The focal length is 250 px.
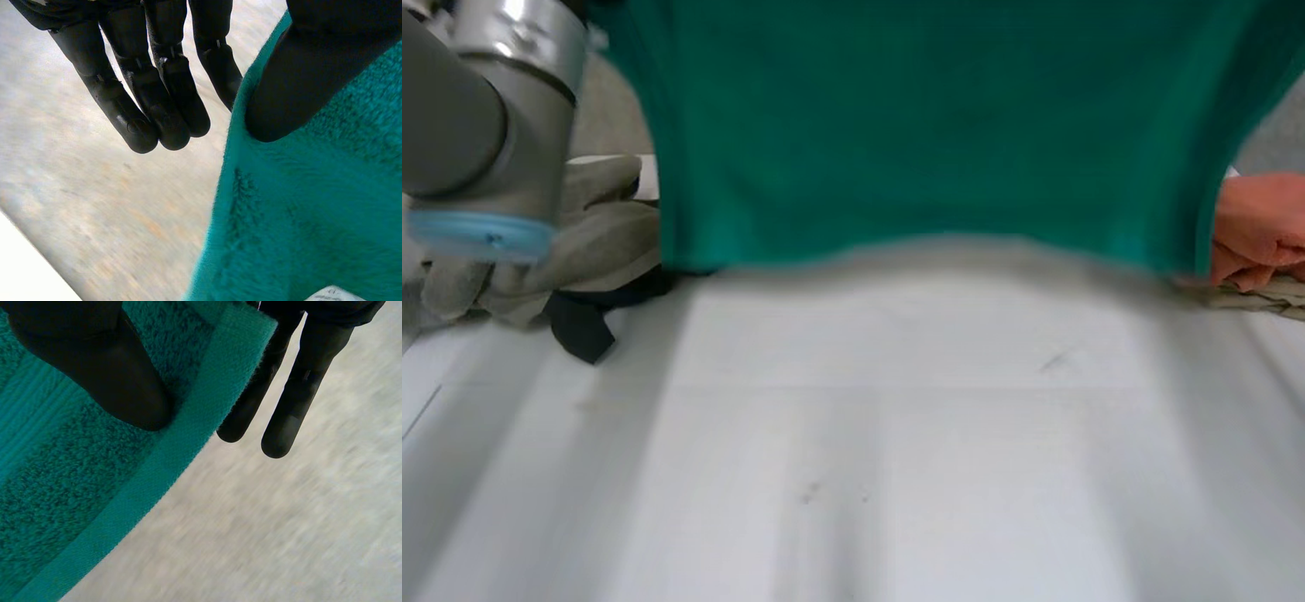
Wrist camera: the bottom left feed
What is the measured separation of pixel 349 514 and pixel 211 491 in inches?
13.00

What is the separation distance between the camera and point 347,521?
1.882 ft

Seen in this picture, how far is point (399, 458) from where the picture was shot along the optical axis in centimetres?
58.0

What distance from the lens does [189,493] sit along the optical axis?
53.6 centimetres

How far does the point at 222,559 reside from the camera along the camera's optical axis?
1.796 ft

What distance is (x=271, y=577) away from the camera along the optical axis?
560mm

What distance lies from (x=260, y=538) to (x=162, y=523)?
0.223 m

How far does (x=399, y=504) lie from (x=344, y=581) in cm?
22.5

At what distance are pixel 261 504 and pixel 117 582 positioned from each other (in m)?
0.356

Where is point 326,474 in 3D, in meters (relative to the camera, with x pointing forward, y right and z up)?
(0.565, 0.294, -0.057)

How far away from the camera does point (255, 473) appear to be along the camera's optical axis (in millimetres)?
553

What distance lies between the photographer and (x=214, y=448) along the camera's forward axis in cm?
53.2

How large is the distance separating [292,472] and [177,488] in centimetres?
26.0

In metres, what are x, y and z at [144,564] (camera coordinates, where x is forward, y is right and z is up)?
(0.529, -0.116, -0.248)

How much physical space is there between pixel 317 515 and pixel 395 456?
235 millimetres

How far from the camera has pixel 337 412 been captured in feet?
1.832

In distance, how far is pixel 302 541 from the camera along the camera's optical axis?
0.565 metres

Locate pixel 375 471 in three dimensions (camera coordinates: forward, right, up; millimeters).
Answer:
(576, 415, -51)
